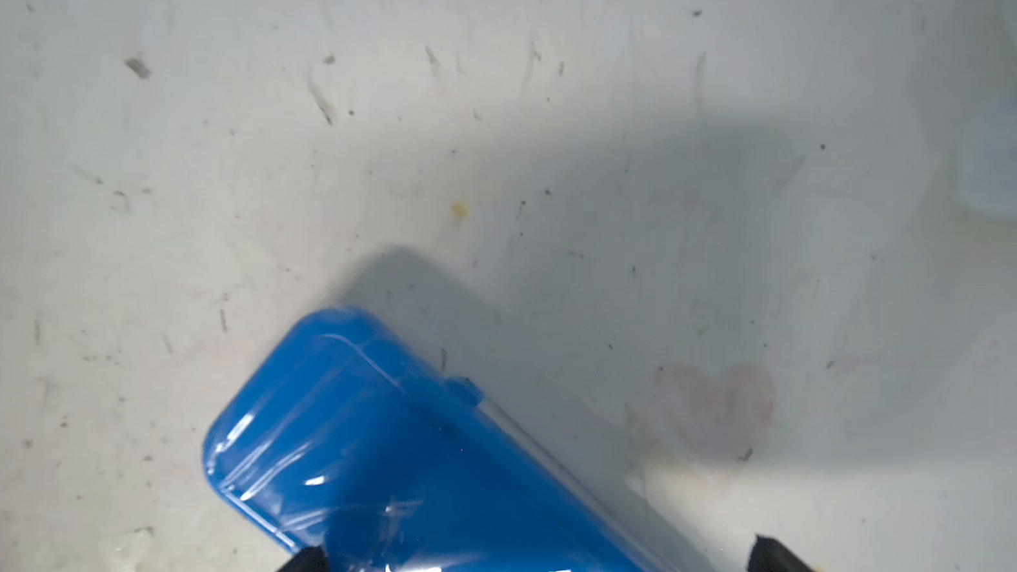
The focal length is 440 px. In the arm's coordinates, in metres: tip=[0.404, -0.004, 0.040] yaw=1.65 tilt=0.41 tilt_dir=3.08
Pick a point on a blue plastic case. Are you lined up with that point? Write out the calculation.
Blue plastic case: pixel (472, 516)
Spot straight below the gripper: (526, 552)
Gap right in the image ≈ -0.012 m
Gap up in the image ≈ 0.009 m
Image right, in the arm's axes = (cos(yaw), sin(yaw)) = (cos(1.65), sin(1.65)) = (-0.079, 0.997)
Image up, in the arm's axes = (-sin(yaw), cos(yaw)) = (-0.997, -0.079)
Move = gap right × image right + gap up × image up = -0.012 × (-0.079, 0.997) + 0.009 × (-0.997, -0.079) = (-0.008, -0.013) m
Target = tip + move = (0.404, -0.004) + (-0.008, -0.013) = (0.396, -0.017) m
Distance to move = √((-0.008)² + (-0.013)²) = 0.015 m
Lined up (within 0.02 m)? 0.015 < 0.02, so yes
